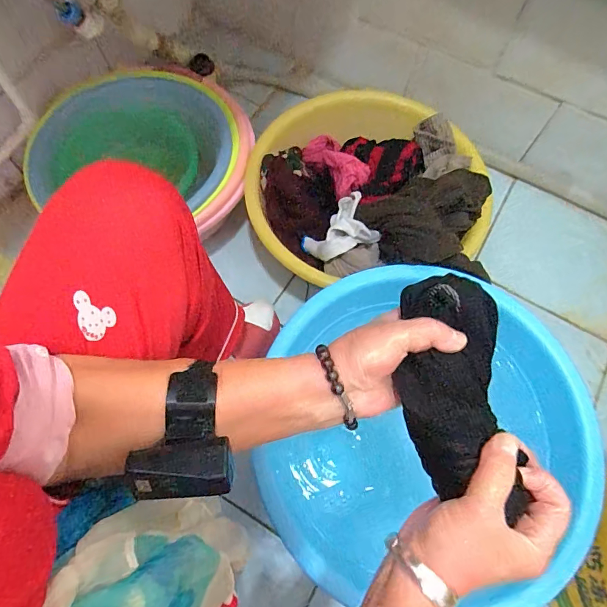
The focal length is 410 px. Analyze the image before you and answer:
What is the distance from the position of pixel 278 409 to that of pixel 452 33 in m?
0.87

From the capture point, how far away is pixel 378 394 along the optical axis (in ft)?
1.06

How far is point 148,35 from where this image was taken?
80.9 cm

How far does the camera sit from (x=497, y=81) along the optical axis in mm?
804

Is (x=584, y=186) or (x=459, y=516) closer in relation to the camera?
(x=459, y=516)

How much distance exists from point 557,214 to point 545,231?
0.05m

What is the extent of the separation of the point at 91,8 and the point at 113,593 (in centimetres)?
83.6

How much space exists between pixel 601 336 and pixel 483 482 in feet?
2.35

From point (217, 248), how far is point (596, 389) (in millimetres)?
777

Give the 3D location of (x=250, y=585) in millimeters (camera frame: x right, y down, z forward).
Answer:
(-77, 409, 595)

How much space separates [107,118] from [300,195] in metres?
0.40

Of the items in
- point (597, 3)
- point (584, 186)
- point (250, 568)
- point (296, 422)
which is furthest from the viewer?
point (584, 186)

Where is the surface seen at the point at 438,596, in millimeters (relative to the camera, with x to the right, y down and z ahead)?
(85, 183, 256)

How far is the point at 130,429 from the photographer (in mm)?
296

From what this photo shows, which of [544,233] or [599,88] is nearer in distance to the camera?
[599,88]

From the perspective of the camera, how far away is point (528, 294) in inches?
33.59

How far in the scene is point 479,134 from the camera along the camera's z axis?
34.57 inches

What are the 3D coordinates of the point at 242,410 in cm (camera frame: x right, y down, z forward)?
(-4.5, 7.9, 30.4)

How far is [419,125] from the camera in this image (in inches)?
31.26

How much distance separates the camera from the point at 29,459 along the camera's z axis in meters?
0.24

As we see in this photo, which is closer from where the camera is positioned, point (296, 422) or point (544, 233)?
point (296, 422)

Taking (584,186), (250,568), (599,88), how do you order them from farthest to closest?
(584,186)
(599,88)
(250,568)

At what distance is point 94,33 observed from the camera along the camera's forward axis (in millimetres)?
740
